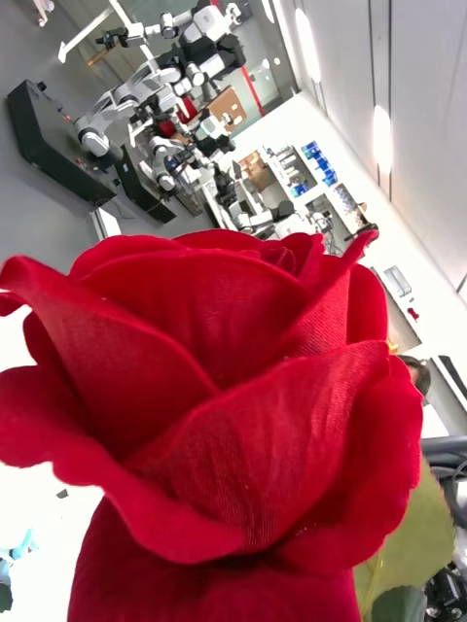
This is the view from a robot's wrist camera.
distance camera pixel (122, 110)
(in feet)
8.0 feet

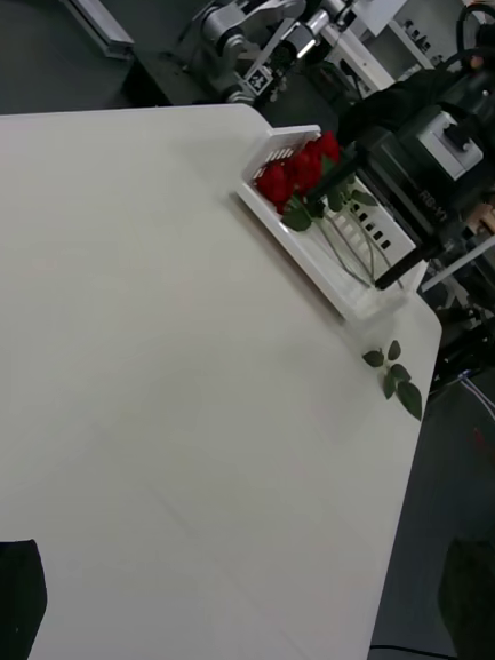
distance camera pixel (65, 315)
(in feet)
1.5 feet

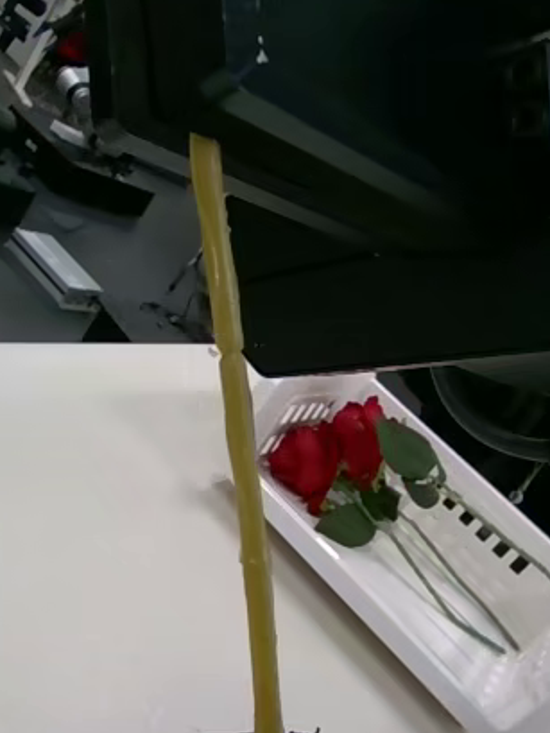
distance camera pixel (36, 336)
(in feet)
7.7 feet

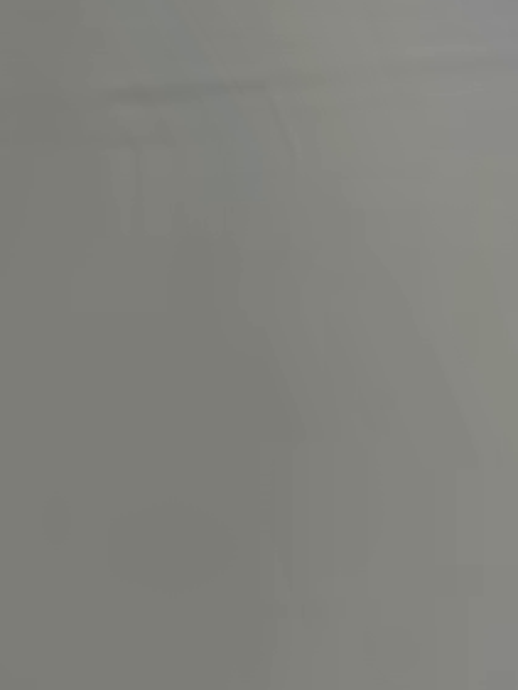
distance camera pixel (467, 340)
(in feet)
1.1 feet

